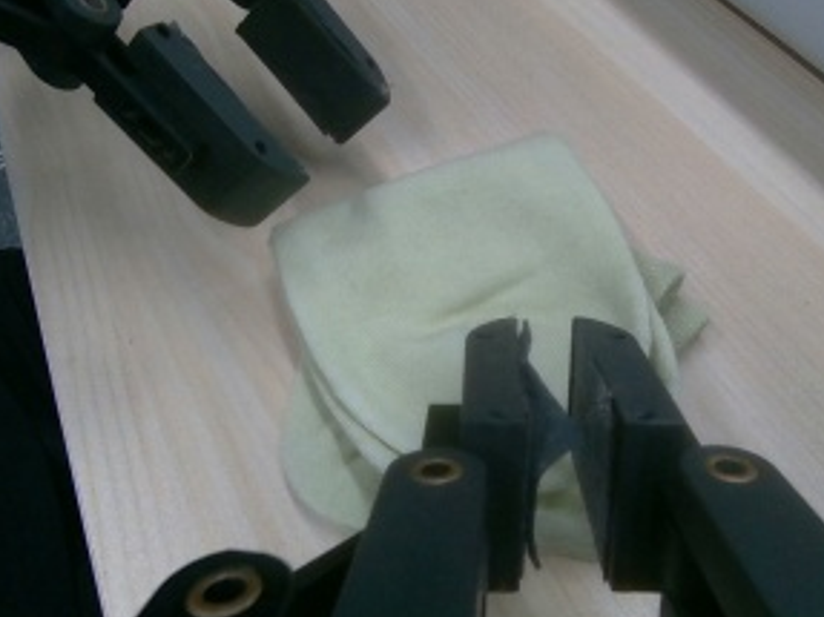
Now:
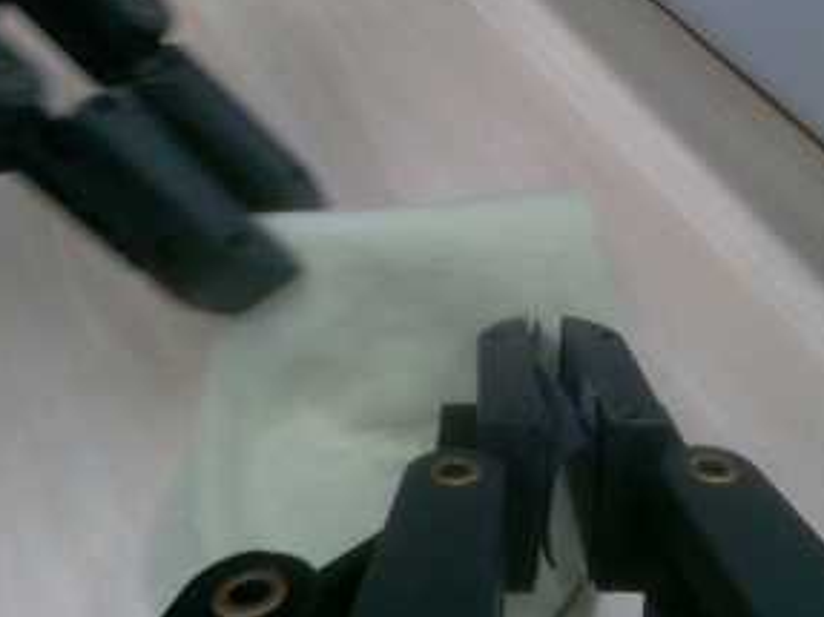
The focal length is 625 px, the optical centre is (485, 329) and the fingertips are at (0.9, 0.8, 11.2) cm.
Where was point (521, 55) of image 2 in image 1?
[556, 13]
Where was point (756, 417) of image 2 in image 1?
[763, 290]
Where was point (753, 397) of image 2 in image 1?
[760, 276]
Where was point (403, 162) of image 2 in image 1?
[456, 100]
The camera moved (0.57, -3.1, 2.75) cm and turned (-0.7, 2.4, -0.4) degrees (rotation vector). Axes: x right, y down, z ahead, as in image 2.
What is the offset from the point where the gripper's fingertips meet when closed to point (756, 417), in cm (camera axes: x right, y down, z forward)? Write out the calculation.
Match in image 1: (763, 290)
Lens distortion: small
With the camera's turn undone = (763, 290) rotated by (0.7, -2.4, 0.4) degrees = (733, 285)
Shift in y = 285 - 417 = -132 px
Pixels from centre = 285 - 329 = -44 px
Depth = (focal length * move down - pixels from centre * move ahead) / shift = (625 * (-3.1) - (-44) * 2.75) / (-132) = (-1937.5 - (-121)) / (-132) = -1816.5 / (-132) = 13.8 cm
Right of the camera = (x - centre x) * depth / focal length = (756 - 485) * 13.8 / 625 = 6.0 cm
Down from the camera = (y - centre y) * depth / focal length = (417 - 329) * 13.8 / 625 = 1.9 cm
Offset = (right, down, depth) - fingertips = (6.0, 1.9, 13.8) - (0.9, 0.8, 11.2) = (5.1, 1.1, 2.6) cm
Is that point where the fingertips would close? no
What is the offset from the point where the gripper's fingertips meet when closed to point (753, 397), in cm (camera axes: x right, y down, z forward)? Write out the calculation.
Match in image 1: (760, 276)
Lens distortion: small
With the camera's turn undone = (760, 276) rotated by (0.7, -2.4, 0.4) degrees = (730, 271)
Shift in y = 271 - 397 = -126 px
Pixels from centre = 271 - 329 = -58 px
Depth = (focal length * move down - pixels from centre * move ahead) / shift = (625 * (-3.1) - (-58) * 2.75) / (-126) = (-1937.5 - (-159.5)) / (-126) = -1778 / (-126) = 14.1 cm
Right of the camera = (x - centre x) * depth / focal length = (753 - 485) * 14.1 / 625 = 6.0 cm
Down from the camera = (y - centre y) * depth / focal length = (397 - 329) * 14.1 / 625 = 1.5 cm
Offset = (right, down, depth) - fingertips = (6.0, 1.5, 14.1) - (0.9, 0.8, 11.2) = (5.1, 0.7, 2.9) cm
Is that point where the fingertips would close? no
